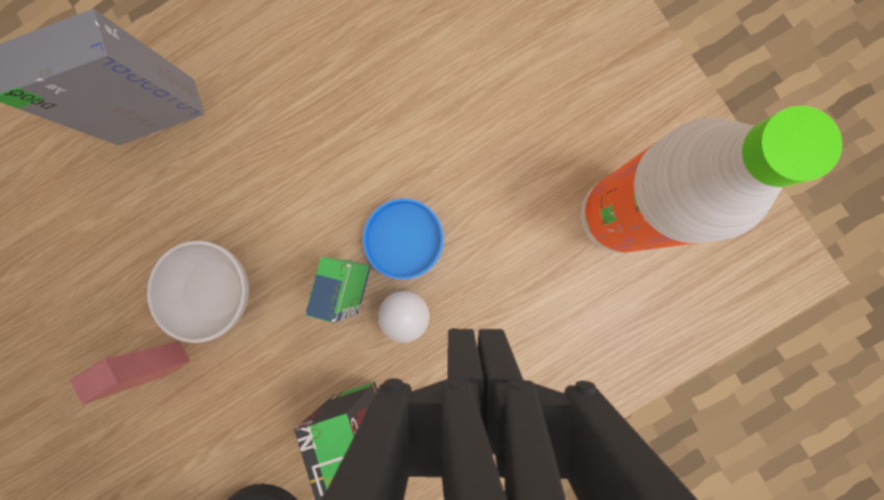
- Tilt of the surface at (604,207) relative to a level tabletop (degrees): 90°
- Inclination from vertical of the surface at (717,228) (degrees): 26°
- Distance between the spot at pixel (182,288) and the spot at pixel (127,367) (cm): 8.6 centimeters
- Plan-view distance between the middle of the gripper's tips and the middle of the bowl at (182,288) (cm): 23.6 centimeters
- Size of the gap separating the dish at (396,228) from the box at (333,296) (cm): 0.3 centimeters
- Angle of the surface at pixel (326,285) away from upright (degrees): 90°
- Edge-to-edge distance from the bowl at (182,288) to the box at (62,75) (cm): 11.7 centimeters
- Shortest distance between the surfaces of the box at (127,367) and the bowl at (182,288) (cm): 1.2 centimeters
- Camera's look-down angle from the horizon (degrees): 85°
